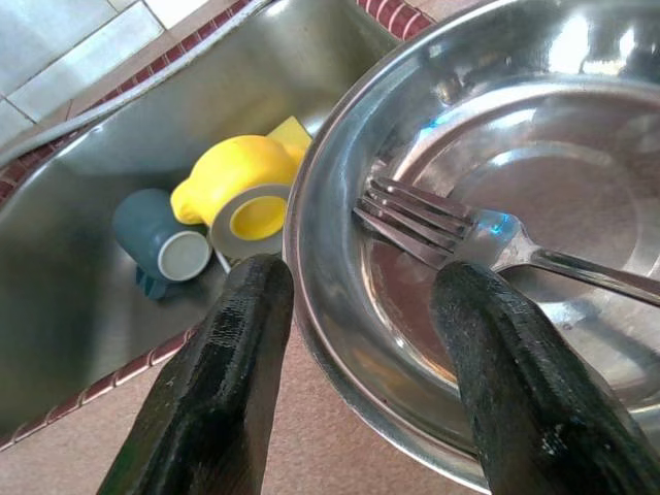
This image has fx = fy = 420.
1. Compute the depth of the fork seen at 454,232 in camera coordinates. [centimeters]
14.6
2. From the camera, how far is the spot at 203,254 (centimeters)?
42.8
3. depth from camera for the spot at 483,178
[centimeters]
16.2
4. distance from the spot at 405,102 to the fork seen at 454,232 (centimeters)?
5.8
5. Could you check which is nearer to the camera, the spot at 601,281 or the spot at 405,102?
spot at 601,281
6. Report the depth value at the spot at 425,363. [centimeters]
13.4
